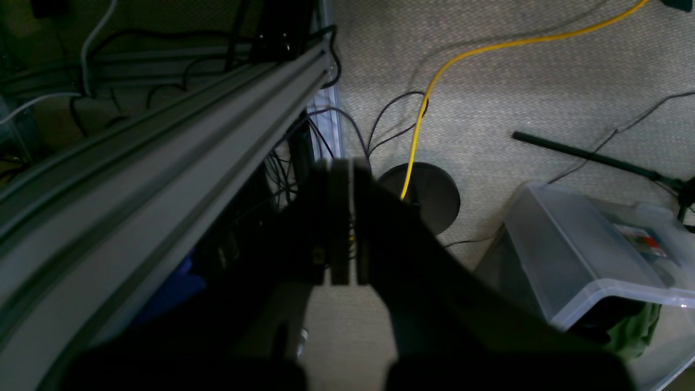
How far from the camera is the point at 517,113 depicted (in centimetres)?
62.8

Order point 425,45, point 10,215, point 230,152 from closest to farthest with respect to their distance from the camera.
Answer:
point 10,215
point 230,152
point 425,45

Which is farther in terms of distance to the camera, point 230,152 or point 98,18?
point 98,18

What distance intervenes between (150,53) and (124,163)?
659mm

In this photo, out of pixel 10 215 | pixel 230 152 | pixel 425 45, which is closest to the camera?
pixel 10 215

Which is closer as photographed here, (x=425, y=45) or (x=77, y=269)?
(x=77, y=269)

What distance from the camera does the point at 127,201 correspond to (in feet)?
0.448

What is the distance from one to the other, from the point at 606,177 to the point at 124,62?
3.668ft

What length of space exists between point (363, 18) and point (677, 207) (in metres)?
0.844

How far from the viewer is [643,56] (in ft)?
1.778

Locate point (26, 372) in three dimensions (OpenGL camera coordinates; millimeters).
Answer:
(-108, -59, -97)

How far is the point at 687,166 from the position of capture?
642mm

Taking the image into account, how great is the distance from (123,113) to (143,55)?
6.63 inches

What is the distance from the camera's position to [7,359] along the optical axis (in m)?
0.092

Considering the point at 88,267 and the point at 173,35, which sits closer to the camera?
the point at 88,267

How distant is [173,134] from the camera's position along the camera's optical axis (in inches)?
6.59

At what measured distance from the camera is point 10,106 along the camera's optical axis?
2.390ft

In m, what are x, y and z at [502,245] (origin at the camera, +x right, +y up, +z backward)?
(0.407, -0.130, -0.785)

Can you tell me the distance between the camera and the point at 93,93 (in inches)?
27.56

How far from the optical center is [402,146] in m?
0.705

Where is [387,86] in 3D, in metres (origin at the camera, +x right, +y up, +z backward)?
(0.083, 0.233, -0.632)

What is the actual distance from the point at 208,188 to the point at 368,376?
146.2 centimetres

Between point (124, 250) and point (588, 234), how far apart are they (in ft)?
2.341
